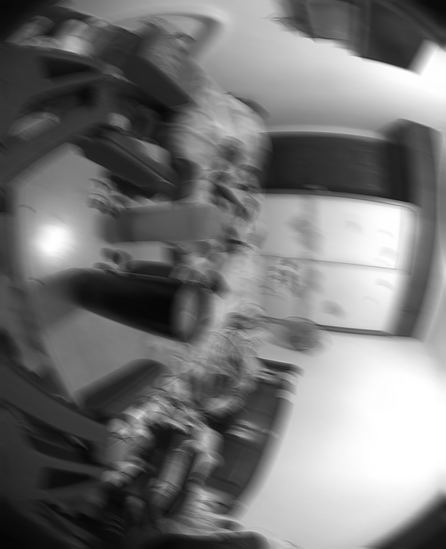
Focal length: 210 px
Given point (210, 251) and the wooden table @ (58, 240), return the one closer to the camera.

the wooden table @ (58, 240)

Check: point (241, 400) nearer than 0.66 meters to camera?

no

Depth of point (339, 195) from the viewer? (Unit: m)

approx. 1.79 meters

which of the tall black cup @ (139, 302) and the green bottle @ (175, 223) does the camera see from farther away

the green bottle

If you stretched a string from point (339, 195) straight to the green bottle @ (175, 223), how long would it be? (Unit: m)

approx. 2.07 meters

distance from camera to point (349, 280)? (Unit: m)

approx. 2.03 meters

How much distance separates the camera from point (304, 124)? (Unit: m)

approx. 2.10 meters

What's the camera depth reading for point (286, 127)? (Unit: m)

approx. 2.27 meters

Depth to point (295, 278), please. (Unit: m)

approx. 2.28 meters

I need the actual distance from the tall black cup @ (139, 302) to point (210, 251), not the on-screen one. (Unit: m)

approx. 0.55 meters

